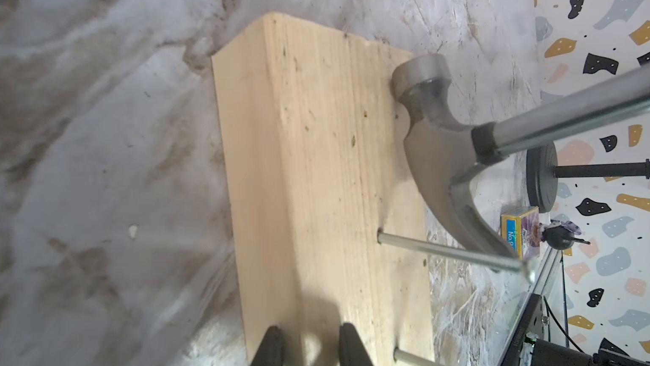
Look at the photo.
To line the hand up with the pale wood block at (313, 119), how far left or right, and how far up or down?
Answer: 0.1 cm right, then 6.2 cm up
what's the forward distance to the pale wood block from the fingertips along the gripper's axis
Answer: Roughly 2.8 cm
